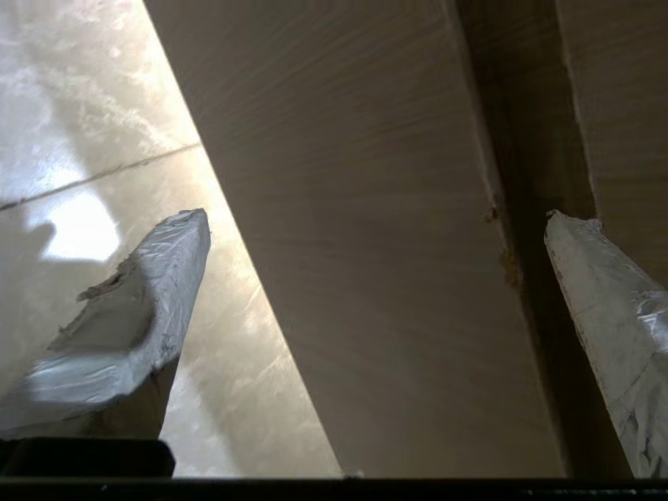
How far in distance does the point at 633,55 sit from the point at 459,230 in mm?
71

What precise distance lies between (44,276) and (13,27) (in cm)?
25.4

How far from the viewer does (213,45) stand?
0.259 metres

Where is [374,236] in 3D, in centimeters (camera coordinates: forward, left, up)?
(20.3, -1.8, 0.6)

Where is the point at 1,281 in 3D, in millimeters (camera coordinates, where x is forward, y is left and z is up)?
(463, 338, -32)

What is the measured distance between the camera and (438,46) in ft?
0.445

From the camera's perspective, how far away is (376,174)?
0.183 metres

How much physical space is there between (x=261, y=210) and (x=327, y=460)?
0.497m

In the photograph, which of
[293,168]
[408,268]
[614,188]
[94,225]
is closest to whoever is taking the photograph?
[614,188]

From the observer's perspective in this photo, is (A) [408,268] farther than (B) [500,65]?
Yes

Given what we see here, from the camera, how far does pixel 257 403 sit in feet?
2.002

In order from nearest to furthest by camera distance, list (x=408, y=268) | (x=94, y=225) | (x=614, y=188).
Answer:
(x=614, y=188) → (x=408, y=268) → (x=94, y=225)

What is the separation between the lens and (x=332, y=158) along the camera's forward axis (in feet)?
0.673

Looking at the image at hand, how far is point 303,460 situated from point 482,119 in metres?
0.625

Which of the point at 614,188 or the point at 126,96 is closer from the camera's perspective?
the point at 614,188

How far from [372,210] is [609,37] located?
0.352ft

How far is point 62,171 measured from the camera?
488 millimetres

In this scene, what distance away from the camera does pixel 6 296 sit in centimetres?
46.6

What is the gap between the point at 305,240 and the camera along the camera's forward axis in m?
0.272

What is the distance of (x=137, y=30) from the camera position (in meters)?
0.519

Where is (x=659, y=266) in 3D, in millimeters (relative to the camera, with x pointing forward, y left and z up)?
(119, -87, -4)

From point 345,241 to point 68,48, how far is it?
1.444 feet

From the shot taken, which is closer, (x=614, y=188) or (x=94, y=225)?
(x=614, y=188)
